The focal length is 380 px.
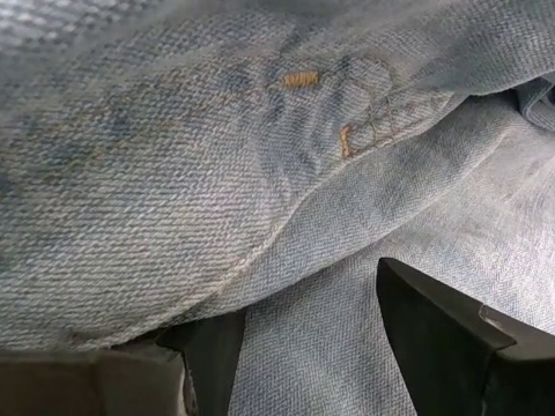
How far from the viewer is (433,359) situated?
0.074 m

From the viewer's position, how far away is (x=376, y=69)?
0.292 feet

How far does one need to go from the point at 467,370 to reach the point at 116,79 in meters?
0.075

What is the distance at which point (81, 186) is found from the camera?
6.2 cm

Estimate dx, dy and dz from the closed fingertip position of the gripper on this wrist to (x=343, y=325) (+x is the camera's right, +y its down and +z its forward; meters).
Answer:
(0.010, 0.015, 0.002)

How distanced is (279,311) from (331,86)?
62 mm

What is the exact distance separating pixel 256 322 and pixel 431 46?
0.085 meters

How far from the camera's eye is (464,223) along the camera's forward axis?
0.134 meters

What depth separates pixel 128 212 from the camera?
6.4 cm

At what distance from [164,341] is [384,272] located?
6.0 centimetres

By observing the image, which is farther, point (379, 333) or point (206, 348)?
point (379, 333)

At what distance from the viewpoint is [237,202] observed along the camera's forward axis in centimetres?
7.6

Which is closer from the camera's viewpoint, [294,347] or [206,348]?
[206,348]

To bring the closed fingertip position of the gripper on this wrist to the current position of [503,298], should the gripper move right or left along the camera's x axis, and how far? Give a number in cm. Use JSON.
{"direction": "right", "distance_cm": 6.6}

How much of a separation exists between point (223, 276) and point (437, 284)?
0.049 metres

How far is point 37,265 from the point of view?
60 millimetres

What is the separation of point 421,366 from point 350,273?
4.1 cm

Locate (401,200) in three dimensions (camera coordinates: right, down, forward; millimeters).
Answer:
(38, -2, 114)

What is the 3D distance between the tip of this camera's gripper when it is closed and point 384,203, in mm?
31

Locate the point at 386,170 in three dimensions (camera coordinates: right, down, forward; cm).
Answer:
(3.4, -1.2, 11.7)

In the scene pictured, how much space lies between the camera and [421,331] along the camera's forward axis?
0.078 m

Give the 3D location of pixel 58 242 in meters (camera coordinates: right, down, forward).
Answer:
(-0.036, 0.006, 0.061)

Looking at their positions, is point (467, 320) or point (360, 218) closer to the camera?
point (467, 320)

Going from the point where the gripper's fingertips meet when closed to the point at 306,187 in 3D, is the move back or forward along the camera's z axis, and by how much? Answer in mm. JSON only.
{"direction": "back", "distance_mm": 23}

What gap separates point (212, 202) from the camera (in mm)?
72
